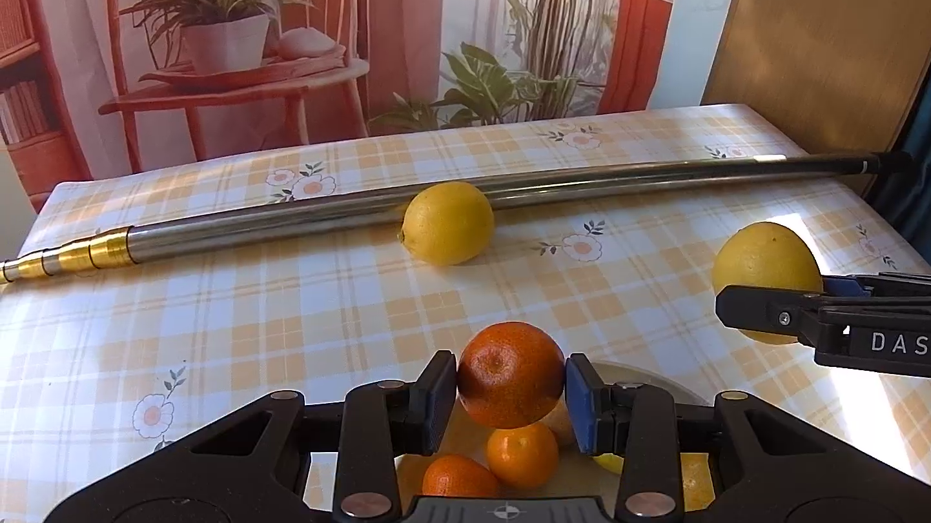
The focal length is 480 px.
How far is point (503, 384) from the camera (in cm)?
13.8
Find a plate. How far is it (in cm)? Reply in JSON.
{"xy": [579, 477], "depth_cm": 22.9}
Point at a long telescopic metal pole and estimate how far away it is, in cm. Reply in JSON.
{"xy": [206, 233], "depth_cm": 30.8}
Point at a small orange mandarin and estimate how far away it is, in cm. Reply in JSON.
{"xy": [521, 456], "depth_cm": 20.3}
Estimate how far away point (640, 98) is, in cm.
82.4
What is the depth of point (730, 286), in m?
0.199
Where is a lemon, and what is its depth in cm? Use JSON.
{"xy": [450, 221], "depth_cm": 30.9}
